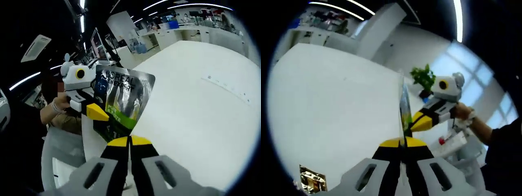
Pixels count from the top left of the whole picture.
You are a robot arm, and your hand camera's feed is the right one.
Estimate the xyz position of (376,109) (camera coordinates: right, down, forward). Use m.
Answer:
(-0.096, 0.035, 0.347)

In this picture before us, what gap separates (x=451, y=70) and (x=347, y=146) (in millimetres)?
2586

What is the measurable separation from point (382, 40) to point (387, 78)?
2.210 metres

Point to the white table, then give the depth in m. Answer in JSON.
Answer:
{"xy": [334, 106], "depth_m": 0.213}

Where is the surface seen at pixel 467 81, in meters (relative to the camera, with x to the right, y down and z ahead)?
(1.864, -0.539, 1.809)

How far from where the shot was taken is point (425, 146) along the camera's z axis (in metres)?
0.077

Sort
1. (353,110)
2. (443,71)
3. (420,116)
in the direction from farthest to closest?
(443,71)
(353,110)
(420,116)

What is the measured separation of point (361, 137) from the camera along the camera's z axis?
0.204 meters

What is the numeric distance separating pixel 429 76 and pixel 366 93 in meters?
0.817

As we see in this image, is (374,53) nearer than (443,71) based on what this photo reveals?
No

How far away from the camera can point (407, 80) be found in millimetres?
1403

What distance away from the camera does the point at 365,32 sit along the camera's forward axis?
5.571ft

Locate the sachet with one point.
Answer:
[403, 106]

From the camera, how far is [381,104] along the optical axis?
39.4 centimetres

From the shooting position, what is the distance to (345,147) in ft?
0.496

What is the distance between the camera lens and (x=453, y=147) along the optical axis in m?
0.136

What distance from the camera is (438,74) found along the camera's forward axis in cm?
216.0

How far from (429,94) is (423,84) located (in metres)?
0.190

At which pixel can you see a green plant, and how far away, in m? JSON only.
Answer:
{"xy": [424, 77], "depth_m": 0.955}

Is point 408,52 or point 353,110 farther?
point 408,52

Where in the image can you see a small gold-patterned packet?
[312, 180]
